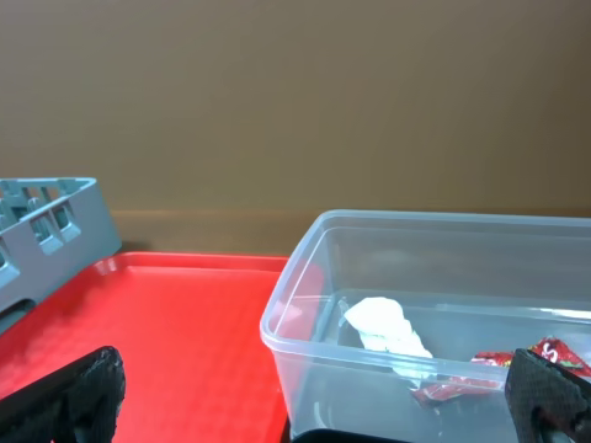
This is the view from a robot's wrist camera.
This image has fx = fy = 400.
<question>Quick one: depth of the point at [307, 277]? Answer in millimeters. Tell me briefly.</question>
<answer>The point at [307, 277] appears at a camera distance of 310 millimeters.</answer>
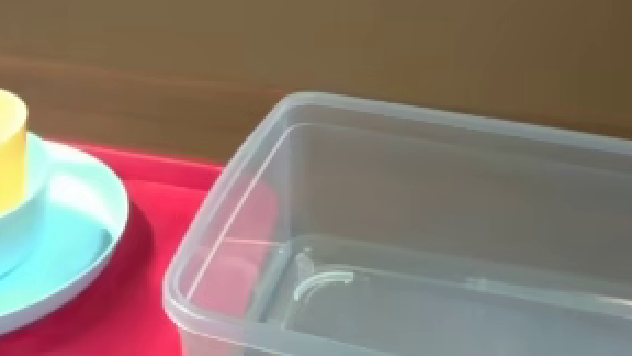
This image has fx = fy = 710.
<question>Quick one: depth of the point at [545, 277]? Answer in millimeters. Tell me briefly.</question>
<answer>The point at [545, 277] appears at a camera distance of 391 millimeters.</answer>
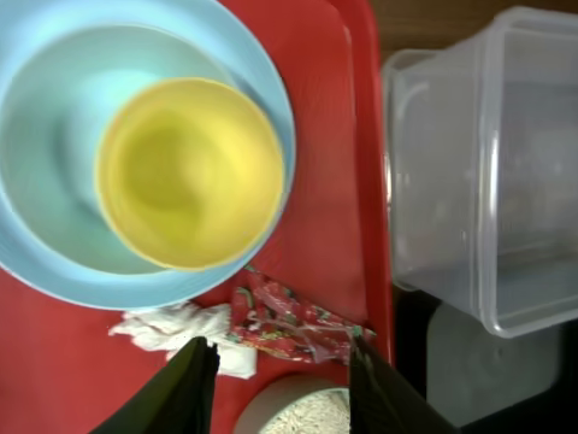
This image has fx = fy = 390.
<question>Quick one: depth of the point at [484, 192]? Answer in millimeters. Tell me briefly.</question>
<answer>The point at [484, 192] appears at a camera distance of 214 millimeters.</answer>
